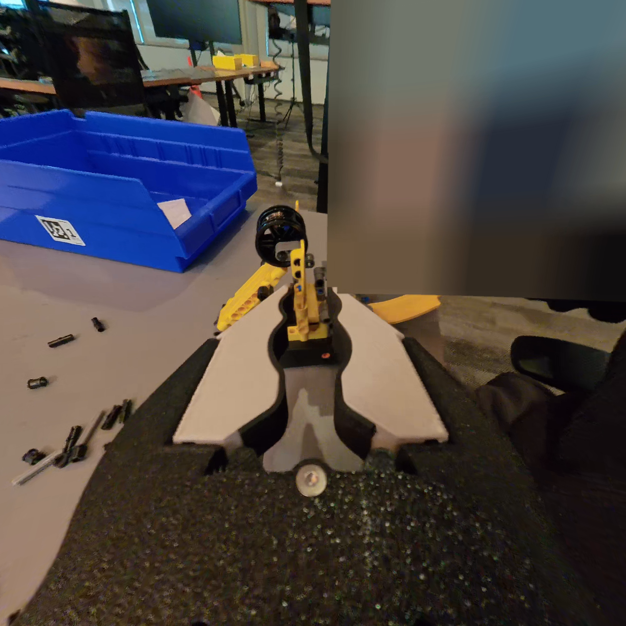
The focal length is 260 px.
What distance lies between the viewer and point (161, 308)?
0.255 m

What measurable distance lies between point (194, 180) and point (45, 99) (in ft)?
5.969

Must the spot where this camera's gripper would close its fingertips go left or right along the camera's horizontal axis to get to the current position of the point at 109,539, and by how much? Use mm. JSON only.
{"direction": "left", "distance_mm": 37}

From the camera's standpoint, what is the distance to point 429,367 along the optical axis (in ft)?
0.273

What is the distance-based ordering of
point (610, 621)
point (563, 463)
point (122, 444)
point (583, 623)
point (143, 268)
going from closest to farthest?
point (583, 623)
point (122, 444)
point (610, 621)
point (563, 463)
point (143, 268)

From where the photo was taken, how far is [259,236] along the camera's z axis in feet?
0.497

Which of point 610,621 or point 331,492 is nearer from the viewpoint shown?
point 331,492

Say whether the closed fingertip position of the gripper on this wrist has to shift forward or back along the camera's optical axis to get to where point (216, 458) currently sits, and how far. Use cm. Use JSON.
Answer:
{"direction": "back", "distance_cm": 9.3}

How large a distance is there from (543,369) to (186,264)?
46.1cm

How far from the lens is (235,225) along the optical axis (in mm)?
382

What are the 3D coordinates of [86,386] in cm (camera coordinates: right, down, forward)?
(-16.7, 5.4, 19.4)

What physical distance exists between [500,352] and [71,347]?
1.438 m

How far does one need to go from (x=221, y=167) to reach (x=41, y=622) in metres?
0.451

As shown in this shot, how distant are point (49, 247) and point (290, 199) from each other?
2084mm

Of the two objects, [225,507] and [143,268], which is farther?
[143,268]

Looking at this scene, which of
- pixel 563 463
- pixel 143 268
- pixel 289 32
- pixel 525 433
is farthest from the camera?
pixel 289 32

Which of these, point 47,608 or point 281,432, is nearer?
point 47,608

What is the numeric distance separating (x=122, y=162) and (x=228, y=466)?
20.84 inches

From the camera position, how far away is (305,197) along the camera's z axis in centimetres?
224.6

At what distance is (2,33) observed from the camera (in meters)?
1.427

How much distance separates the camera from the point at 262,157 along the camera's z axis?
9.697ft

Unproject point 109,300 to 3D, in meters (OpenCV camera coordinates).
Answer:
(-0.201, -0.013, 0.259)

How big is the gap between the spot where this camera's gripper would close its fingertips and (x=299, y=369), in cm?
8.8

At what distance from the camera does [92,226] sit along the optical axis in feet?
0.873

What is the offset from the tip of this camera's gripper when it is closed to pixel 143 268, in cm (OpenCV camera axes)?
(-19.2, -3.6, 14.4)

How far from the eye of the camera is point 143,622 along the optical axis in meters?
0.037

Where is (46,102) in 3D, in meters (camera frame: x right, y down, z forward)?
(-1.402, -1.107, 1.379)
